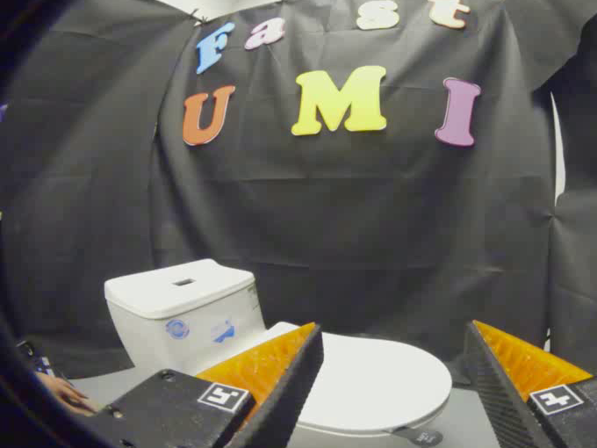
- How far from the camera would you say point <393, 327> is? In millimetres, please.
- Roughly 1100 mm
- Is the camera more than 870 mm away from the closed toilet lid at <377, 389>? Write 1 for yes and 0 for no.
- 0
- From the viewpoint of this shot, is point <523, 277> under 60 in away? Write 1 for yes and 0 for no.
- 1
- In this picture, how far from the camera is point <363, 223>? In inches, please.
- Roughly 42.5 in
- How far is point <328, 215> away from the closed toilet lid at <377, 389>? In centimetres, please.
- Roughly 82.1 cm
